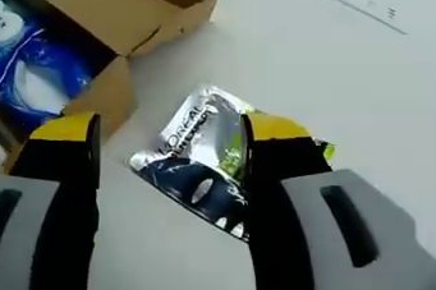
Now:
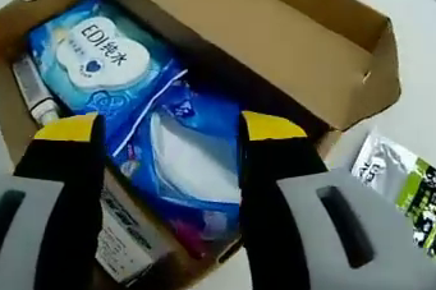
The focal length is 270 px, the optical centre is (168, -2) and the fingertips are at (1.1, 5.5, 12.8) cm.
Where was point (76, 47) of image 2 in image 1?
out of view
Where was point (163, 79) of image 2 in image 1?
[27, 36]
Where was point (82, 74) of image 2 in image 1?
out of view
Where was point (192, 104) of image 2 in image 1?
[45, 51]
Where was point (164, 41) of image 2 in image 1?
[34, 12]
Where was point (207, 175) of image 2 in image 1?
[47, 95]
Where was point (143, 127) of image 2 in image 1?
[11, 68]
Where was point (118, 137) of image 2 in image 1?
out of view
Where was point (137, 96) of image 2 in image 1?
[12, 50]
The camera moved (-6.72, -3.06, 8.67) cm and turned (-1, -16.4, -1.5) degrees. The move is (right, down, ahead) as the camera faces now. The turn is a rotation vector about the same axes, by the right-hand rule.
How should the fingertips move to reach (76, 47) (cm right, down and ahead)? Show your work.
Same point in image 1: out of view, so can't triangulate
Estimated depth ≈ 25.5 cm
Right of the camera ≈ -9.2 cm
Down from the camera ≈ 5.0 cm
From the fingertips = (right, down, depth) - fingertips = (-9.2, 5.0, 25.5) - (1.1, 5.5, 12.8) = (-10.3, -0.5, 12.7) cm
Between the fingers? no
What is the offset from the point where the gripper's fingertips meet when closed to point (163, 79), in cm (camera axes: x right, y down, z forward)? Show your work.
Same point in image 1: (27, 36)
Lens distortion: large, but it mostly cancels out here
Corrected for the turn = (27, 36) rotated by (1, 16.4, 1.5) degrees = (114, 25)
Parallax in y = 25 - 79 = -54 px
Pixels from centre = 25 - (-2) = 27 px
Depth = (focal length × move down - pixels from centre × move ahead) / parallax = (270 × (-3.06) - 27 × 8.67) / (-54) = (-826.2 - 234.09) / (-54) = -1060.29 / (-54) = 19.6 cm
Right of the camera ≈ -0.4 cm
Down from the camera ≈ 6.1 cm
From the fingertips = (right, down, depth) - fingertips = (-0.4, 6.1, 19.6) - (1.1, 5.5, 12.8) = (-1.5, 0.6, 6.8) cm
Between the fingers? no
